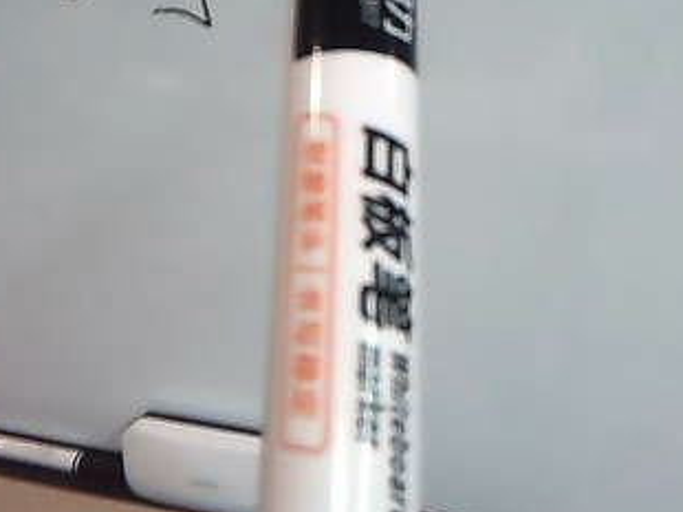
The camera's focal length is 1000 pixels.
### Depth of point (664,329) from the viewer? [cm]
The camera is 59.6 cm from point (664,329).

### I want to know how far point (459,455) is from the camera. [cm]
Maybe 69.2 cm.

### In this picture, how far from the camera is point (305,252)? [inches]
Around 3.7 in.

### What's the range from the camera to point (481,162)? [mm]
Estimated at 579 mm.

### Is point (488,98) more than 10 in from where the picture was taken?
Yes.

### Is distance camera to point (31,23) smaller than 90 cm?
Yes.

